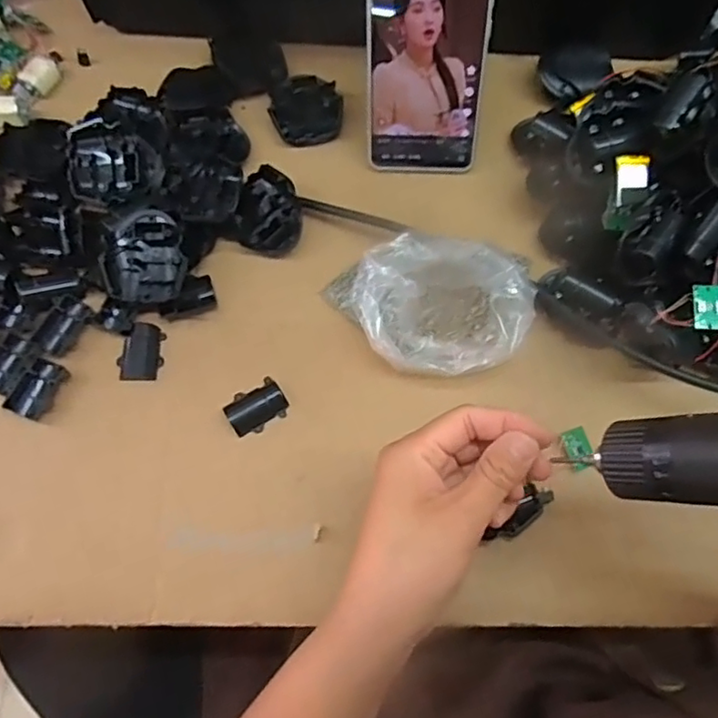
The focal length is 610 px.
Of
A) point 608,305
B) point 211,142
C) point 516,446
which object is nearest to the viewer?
point 516,446

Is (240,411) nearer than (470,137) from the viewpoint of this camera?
Yes

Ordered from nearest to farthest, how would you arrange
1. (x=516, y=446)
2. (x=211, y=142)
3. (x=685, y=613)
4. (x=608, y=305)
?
(x=516, y=446) < (x=685, y=613) < (x=608, y=305) < (x=211, y=142)

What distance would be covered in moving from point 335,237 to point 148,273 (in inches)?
5.12

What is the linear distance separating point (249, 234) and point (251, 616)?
25.1 cm

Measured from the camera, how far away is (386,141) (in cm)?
44.4

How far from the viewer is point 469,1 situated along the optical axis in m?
0.385

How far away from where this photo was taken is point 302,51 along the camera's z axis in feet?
1.595

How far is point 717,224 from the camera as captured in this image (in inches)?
14.20

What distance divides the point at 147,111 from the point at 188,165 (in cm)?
7.3

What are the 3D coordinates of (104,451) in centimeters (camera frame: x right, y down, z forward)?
(-16.0, 5.9, 39.7)

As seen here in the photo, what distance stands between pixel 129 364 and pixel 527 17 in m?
0.383

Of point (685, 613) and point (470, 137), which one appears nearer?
point (685, 613)

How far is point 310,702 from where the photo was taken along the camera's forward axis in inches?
10.41

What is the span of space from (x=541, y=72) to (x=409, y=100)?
11.9 cm

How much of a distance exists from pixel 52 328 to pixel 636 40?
485 mm

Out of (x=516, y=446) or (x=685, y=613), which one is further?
(x=685, y=613)

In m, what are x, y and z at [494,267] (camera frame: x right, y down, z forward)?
(0.087, -0.058, 0.388)

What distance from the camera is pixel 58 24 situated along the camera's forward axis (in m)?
0.510

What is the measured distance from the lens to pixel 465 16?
391 mm

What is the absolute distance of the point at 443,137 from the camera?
0.441 m

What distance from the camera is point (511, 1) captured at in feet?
1.499

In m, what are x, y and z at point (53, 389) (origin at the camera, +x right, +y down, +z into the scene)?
(-0.195, 0.020, 0.408)
